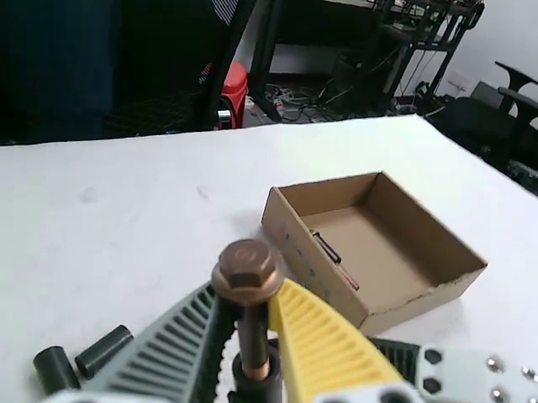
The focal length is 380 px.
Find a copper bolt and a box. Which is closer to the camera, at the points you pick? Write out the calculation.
Copper bolt: pixel (245, 272), depth ~ 11.2 cm
Box: pixel (290, 238), depth ~ 34.9 cm
Depths: 11.2 < 34.9
Closer: copper bolt
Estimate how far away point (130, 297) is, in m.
0.304
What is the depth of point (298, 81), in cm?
284.2
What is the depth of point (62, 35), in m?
0.431
